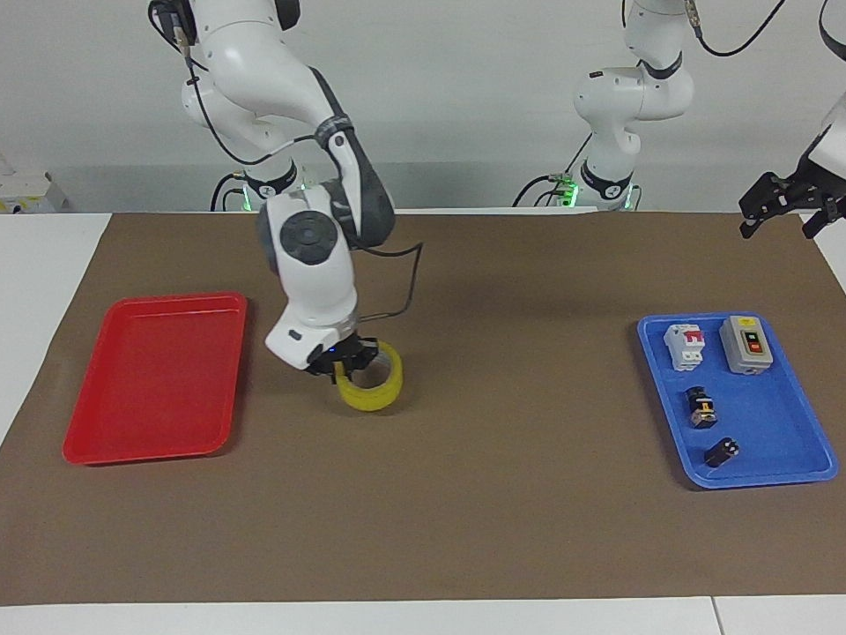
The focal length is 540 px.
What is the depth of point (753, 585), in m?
0.801
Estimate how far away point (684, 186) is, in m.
2.040
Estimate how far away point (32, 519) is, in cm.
83.3
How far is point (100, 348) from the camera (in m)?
0.988
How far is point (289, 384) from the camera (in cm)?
98.1
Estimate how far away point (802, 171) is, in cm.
64.8
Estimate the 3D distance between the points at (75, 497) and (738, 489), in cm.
105.9
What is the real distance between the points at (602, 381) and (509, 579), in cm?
38.7
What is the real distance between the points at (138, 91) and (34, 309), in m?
0.877
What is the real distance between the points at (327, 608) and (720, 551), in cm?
59.4
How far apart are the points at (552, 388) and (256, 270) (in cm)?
65.2
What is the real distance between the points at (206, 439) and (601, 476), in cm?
65.8
